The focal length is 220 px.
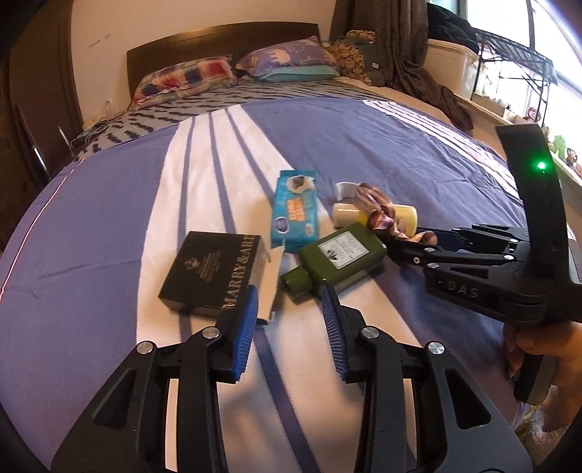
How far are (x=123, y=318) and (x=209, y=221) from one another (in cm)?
13.3

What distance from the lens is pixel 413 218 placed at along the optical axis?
18.1 cm

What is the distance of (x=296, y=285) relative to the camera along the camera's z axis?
0.154 m

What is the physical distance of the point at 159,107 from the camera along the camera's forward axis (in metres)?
0.893

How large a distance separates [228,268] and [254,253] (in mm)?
21

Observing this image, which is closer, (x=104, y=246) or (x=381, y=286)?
(x=381, y=286)

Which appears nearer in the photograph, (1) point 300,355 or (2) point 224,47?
(1) point 300,355

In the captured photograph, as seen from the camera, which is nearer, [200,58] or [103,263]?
[103,263]

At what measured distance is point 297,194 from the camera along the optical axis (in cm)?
21.3

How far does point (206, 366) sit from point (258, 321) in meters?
0.089

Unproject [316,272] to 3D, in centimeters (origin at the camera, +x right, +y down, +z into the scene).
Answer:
(1.7, 2.6, 15.2)

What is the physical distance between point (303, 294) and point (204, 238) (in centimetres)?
9.2

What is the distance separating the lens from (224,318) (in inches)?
3.43

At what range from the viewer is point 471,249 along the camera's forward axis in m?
0.150

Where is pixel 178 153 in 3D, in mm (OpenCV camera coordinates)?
(-218, -156, 371)

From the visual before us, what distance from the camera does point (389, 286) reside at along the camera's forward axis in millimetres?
165

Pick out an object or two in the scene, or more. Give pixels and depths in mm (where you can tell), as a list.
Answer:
- brown ribbon (378, 214): 176 mm
- black box (209, 271): 153 mm
- green bottle (338, 257): 159 mm
- blue wipes pack (297, 213): 198 mm
- yellow bottle (403, 218): 182 mm
- rack (509, 58)

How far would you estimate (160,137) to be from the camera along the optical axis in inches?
18.62
